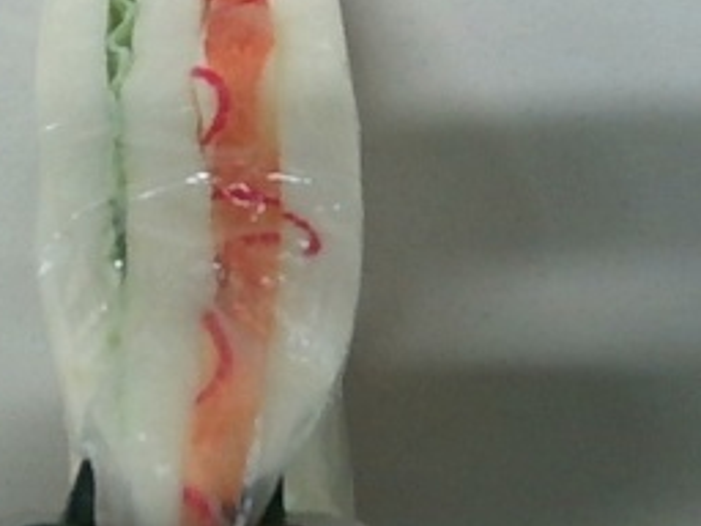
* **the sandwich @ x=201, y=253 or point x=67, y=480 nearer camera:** The sandwich @ x=201, y=253.
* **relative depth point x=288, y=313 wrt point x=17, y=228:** -83 mm.
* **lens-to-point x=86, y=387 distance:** 141 mm.
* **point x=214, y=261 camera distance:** 145 mm.
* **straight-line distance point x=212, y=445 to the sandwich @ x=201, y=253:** 26 mm.
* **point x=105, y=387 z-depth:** 140 mm.
